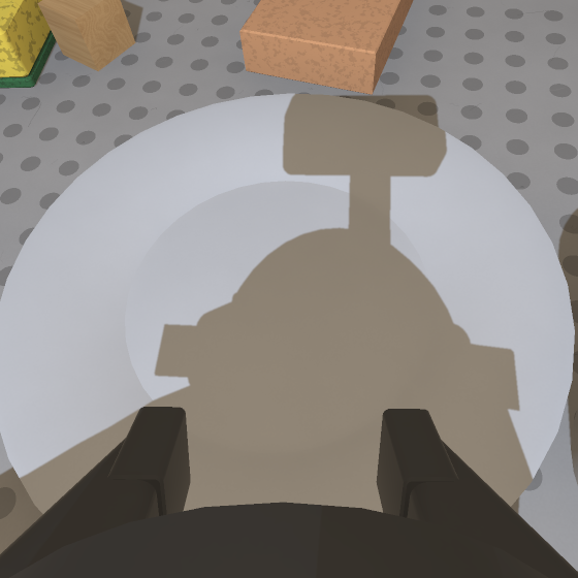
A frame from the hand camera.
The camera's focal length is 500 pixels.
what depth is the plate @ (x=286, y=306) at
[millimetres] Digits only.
196
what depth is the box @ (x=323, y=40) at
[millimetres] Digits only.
246
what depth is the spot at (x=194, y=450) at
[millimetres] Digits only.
168
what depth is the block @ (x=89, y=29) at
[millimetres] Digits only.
269
